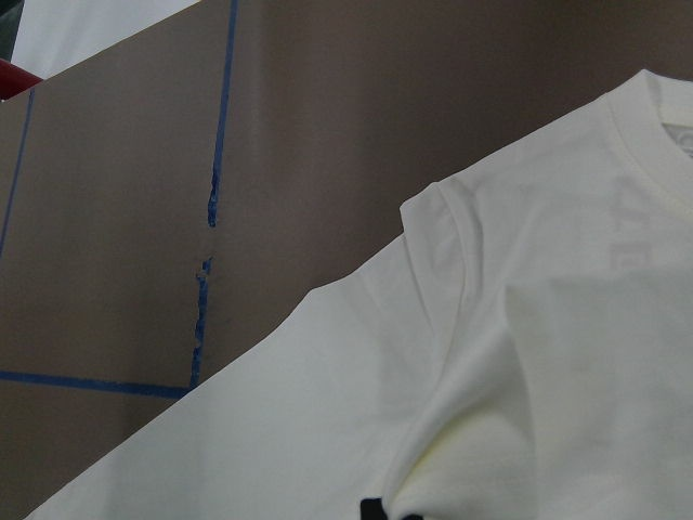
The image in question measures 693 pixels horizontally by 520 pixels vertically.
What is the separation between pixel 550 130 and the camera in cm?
30.0

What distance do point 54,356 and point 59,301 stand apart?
0.062 metres

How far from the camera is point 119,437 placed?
453mm

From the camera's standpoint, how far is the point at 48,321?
563 millimetres

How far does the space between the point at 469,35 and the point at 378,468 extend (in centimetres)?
29.4

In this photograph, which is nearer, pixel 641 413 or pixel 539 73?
pixel 641 413

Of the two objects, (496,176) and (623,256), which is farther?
(496,176)

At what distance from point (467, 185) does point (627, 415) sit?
15.7 cm

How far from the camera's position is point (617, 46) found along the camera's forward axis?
0.290 m

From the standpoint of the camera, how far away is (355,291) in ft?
1.146

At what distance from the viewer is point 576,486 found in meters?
0.251

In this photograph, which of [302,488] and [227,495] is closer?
[302,488]

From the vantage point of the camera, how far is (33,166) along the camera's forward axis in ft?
2.179

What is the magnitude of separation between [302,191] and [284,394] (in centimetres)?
15.6

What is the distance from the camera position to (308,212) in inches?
15.31

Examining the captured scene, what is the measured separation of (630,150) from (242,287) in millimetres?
290

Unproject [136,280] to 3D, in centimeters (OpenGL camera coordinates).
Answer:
(-20.6, -2.1, -48.9)

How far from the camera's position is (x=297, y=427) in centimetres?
35.2

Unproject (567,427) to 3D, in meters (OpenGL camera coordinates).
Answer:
(0.113, -0.087, -0.258)

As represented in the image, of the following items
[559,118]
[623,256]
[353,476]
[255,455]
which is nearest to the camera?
[623,256]

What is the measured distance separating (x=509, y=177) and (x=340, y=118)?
14.7cm

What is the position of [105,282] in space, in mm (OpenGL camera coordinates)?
(-250, -25, -516)

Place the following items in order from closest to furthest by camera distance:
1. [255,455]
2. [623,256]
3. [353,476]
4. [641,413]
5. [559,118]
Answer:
[641,413] < [623,256] < [559,118] < [353,476] < [255,455]
